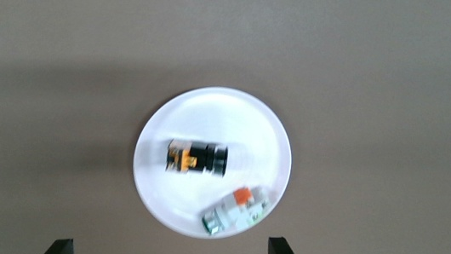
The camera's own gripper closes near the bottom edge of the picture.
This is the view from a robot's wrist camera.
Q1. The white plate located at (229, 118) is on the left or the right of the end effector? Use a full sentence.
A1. Relative to the end effector, the white plate falls on the right.

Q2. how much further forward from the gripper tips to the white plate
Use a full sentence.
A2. The forward distance from the fingertips along the gripper's axis to the white plate is 228 mm.

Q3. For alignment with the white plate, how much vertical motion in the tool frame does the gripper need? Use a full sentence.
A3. According to the wrist camera, the white plate sits relative to the claw's center line at 41 mm up.

